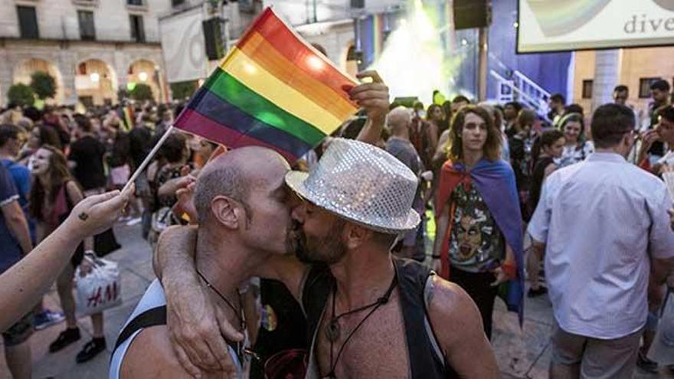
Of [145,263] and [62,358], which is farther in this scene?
[145,263]

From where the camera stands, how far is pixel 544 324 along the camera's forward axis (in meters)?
4.07

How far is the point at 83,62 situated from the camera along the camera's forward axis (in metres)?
36.1

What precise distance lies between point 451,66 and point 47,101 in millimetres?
27731

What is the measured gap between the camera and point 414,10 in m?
14.4

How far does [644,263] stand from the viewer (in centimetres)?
248

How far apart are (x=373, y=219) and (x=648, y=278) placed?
211 centimetres

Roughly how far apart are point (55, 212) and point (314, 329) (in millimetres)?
3358

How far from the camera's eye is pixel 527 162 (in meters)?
5.63

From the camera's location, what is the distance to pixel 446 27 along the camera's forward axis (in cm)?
1380

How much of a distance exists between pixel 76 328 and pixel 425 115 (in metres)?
6.77

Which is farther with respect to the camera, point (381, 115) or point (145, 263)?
point (145, 263)

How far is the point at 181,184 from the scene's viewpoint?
2730 millimetres

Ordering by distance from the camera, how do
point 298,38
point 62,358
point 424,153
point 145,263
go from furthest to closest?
point 424,153, point 145,263, point 62,358, point 298,38

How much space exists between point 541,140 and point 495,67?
10074mm

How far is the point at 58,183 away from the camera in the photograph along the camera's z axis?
3877 mm

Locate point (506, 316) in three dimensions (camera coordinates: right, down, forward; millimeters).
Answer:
(1606, 1203, 4242)

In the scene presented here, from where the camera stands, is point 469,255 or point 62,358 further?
point 62,358

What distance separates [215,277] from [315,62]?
0.94m

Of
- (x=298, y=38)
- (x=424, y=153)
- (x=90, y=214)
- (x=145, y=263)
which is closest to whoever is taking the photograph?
(x=90, y=214)

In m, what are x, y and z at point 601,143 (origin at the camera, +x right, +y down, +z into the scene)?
(1.52, -0.26, 2.57)

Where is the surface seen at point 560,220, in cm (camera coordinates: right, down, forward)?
(131, 18, 264)

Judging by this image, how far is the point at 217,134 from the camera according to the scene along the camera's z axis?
1.74 m
